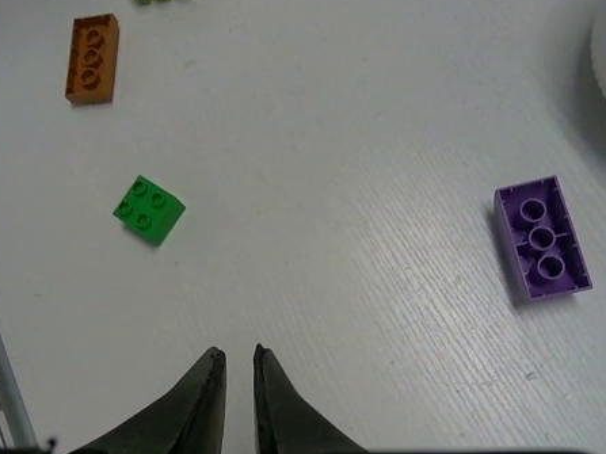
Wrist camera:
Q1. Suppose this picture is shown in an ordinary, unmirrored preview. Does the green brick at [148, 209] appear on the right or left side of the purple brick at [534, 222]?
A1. left

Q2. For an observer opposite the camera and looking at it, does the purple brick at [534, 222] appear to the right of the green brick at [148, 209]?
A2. no

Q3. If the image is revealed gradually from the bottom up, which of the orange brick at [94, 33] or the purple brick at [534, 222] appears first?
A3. the purple brick

